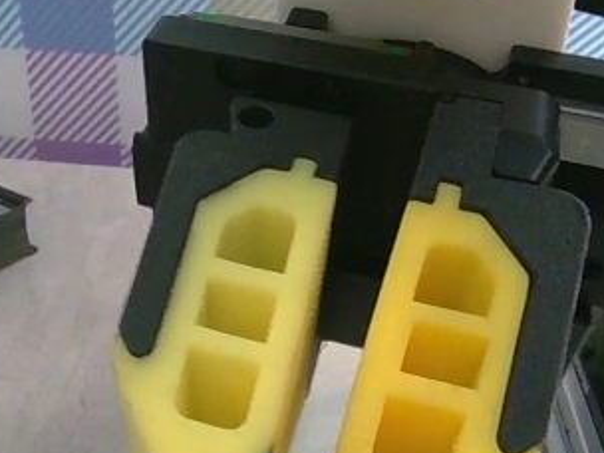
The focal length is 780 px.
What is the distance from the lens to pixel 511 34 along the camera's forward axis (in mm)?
137

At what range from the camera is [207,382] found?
0.358 ft

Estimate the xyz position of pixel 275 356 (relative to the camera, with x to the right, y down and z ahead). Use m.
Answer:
(-0.004, 0.018, 0.107)

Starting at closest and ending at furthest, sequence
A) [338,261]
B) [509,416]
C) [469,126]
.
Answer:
[509,416] → [469,126] → [338,261]

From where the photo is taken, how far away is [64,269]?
0.532m

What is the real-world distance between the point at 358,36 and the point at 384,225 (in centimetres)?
3.4

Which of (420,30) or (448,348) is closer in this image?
(448,348)

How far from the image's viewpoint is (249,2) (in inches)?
27.43

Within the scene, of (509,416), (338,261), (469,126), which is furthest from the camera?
(338,261)

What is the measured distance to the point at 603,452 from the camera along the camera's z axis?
40.4cm

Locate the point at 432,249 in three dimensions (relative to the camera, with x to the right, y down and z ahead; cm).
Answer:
(1.9, 0.3, 11.4)

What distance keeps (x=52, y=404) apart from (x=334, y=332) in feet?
0.962

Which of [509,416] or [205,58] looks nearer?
[509,416]

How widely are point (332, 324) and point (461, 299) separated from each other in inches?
2.05

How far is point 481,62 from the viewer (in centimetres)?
14.3

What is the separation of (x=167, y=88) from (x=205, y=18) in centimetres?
1.4

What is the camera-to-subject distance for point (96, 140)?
30.11 inches

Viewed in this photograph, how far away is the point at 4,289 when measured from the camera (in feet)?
1.662

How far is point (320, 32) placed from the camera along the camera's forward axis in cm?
13.8

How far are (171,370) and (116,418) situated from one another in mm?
323

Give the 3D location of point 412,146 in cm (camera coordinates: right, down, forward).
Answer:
(1.8, -1.3, 13.5)

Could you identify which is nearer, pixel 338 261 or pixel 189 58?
pixel 189 58
